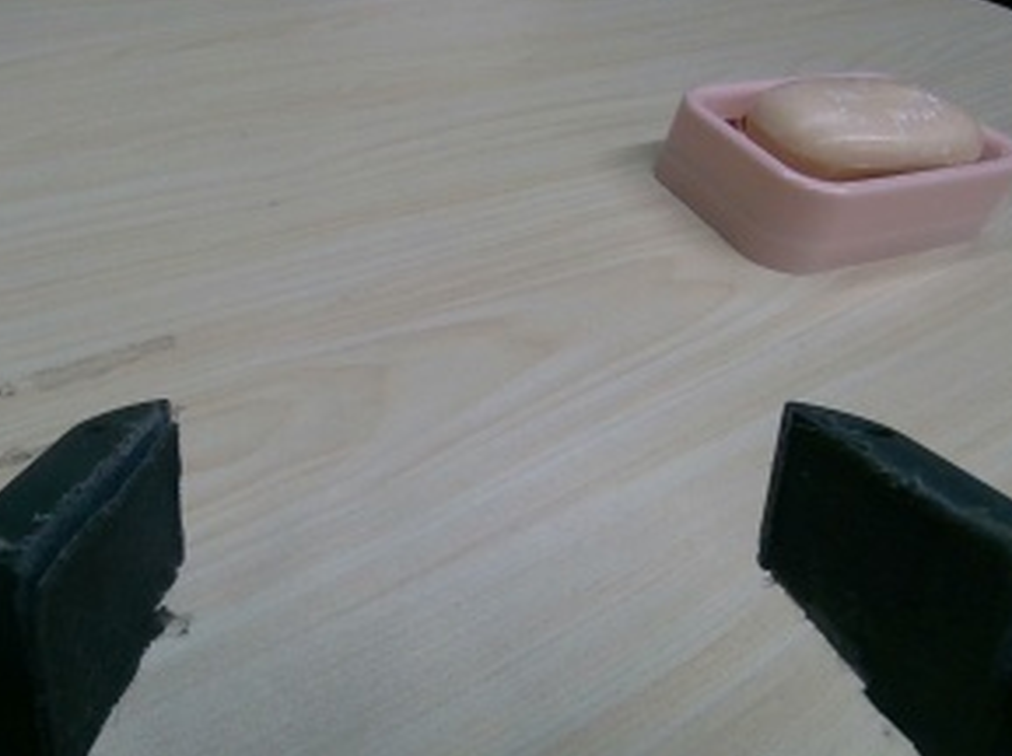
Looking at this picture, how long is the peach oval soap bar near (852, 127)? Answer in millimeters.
88 millimeters
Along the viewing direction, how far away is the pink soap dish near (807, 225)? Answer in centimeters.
27.0 centimeters
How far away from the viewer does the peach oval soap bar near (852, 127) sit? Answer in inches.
10.8 inches
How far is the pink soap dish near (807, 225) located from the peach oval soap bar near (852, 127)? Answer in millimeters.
42 millimeters
